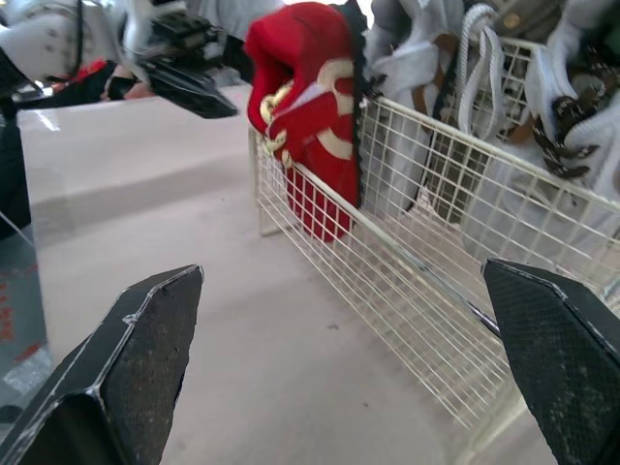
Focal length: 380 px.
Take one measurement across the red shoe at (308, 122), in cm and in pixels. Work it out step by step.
Actual span: about 6.6 cm
Edge pixels: (251, 122), (354, 122)
Span in pixels = 354 - 251 = 103 px
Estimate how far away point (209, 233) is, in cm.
35.7
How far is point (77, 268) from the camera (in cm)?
31.1
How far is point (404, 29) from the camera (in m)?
0.24
